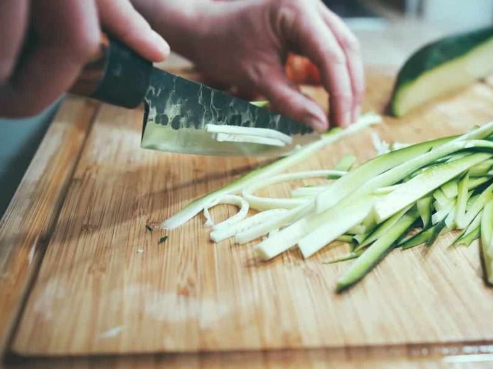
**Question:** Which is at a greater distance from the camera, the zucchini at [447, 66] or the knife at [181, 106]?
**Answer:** the zucchini

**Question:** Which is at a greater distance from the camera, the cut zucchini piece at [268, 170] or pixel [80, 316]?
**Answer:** the cut zucchini piece at [268, 170]

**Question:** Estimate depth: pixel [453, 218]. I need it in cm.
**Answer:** 41.2 cm

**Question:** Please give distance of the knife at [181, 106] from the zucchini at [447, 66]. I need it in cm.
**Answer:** 23.1 cm

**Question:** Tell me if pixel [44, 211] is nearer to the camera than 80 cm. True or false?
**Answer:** true

